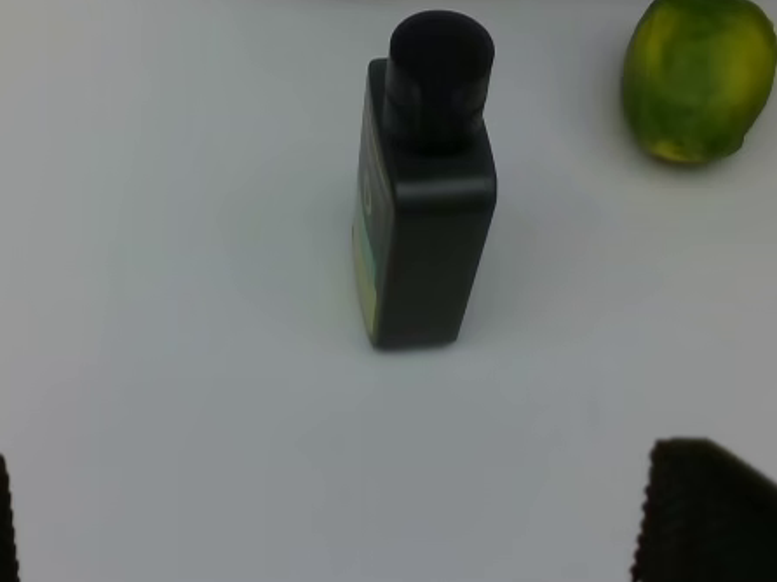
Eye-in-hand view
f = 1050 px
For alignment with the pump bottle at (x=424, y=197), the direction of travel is right.
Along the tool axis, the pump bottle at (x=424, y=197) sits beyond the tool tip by 208 millimeters.
